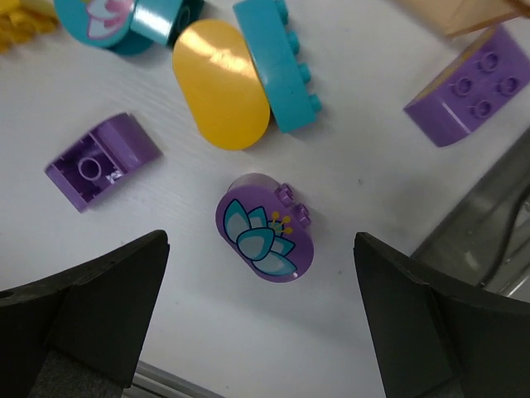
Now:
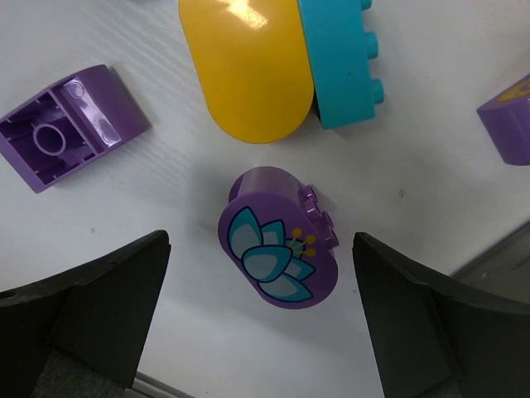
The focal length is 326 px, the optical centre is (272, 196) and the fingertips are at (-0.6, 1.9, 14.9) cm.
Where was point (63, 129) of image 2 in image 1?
[99, 160]
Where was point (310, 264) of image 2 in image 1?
[290, 240]
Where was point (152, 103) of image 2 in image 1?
[162, 136]
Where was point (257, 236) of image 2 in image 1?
[245, 222]
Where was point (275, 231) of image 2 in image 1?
[259, 216]
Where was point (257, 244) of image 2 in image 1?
[246, 228]
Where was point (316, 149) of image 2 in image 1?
[285, 154]
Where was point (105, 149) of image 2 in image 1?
[129, 171]
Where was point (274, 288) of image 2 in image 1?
[265, 264]
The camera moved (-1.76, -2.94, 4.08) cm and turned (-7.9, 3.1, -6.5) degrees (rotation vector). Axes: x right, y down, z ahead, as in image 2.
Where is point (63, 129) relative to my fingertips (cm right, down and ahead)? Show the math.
Same point in image 1: (99, 160)
Lens distortion: small
Corrected for the turn = (99, 160) rotated by (7.9, -3.1, 6.5) degrees = (78, 90)
Disparity in y = 90 - 129 = -39 px
Pixels from centre = 90 - 196 = -106 px
Depth = (focal length * move down - pixels from centre * move ahead) / disparity = (326 * (-2.94) - (-106) * 4.08) / (-39) = (-958.44 - (-432.48)) / (-39) = -525.96 / (-39) = 13.5 cm
Right of the camera = (x - centre x) * depth / focal length = (63 - 272) * 13.5 / 326 = -8.7 cm
Down from the camera = (y - centre y) * depth / focal length = (129 - 196) * 13.5 / 326 = -2.8 cm
From the fingertips = (right, down, depth) - fingertips = (-8.7, -2.8, 13.5) - (-0.6, 1.9, 14.9) = (-8.1, -4.7, -1.4) cm
Between the fingers? no
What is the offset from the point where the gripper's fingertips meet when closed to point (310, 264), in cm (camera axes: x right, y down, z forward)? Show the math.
Same point in image 1: (290, 240)
Lens distortion: small
Corrected for the turn = (290, 240) rotated by (7.9, -3.1, 6.5) degrees = (270, 196)
Disparity in y = 196 - 264 = -68 px
Pixels from centre = 196 - 196 = 0 px
Depth = (focal length * move down - pixels from centre * move ahead) / disparity = (326 * (-2.94) - 0 * 4.08) / (-68) = (-958.44 - 0) / (-68) = -958.44 / (-68) = 14.1 cm
Right of the camera = (x - centre x) * depth / focal length = (310 - 272) * 14.1 / 326 = 1.6 cm
Down from the camera = (y - centre y) * depth / focal length = (264 - 196) * 14.1 / 326 = 2.9 cm
From the fingertips = (right, down, depth) - fingertips = (1.6, 2.9, 14.1) - (-0.6, 1.9, 14.9) = (2.2, 1.0, -0.8) cm
Between the fingers? maybe
